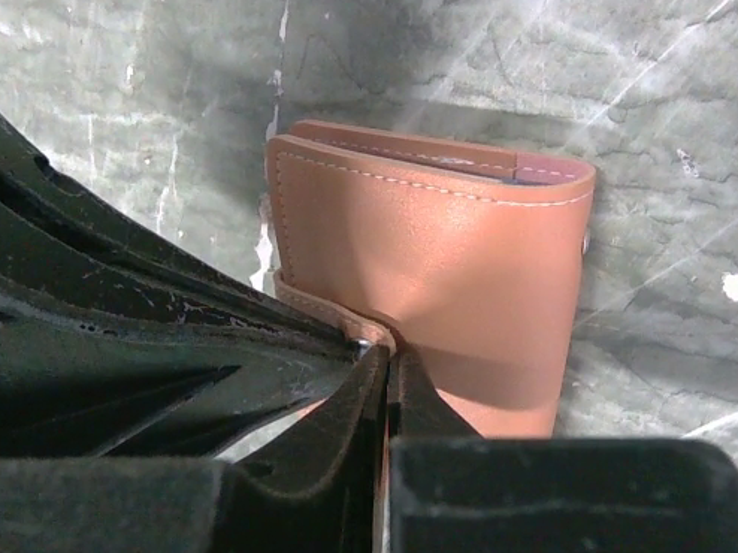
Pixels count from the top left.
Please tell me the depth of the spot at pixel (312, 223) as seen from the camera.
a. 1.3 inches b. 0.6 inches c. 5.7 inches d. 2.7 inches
c. 5.7 inches
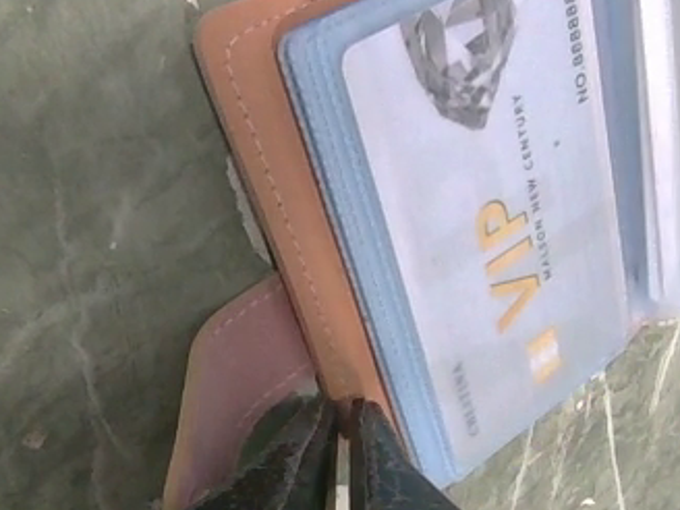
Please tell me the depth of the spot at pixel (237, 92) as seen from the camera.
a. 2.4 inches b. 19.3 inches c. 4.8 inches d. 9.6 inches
c. 4.8 inches
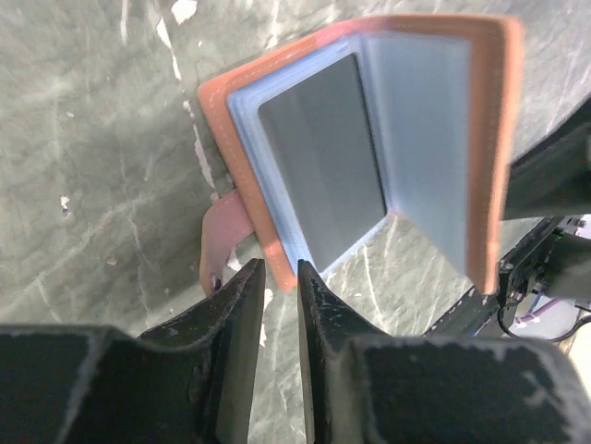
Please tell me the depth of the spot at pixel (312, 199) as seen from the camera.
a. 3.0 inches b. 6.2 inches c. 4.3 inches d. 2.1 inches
b. 6.2 inches
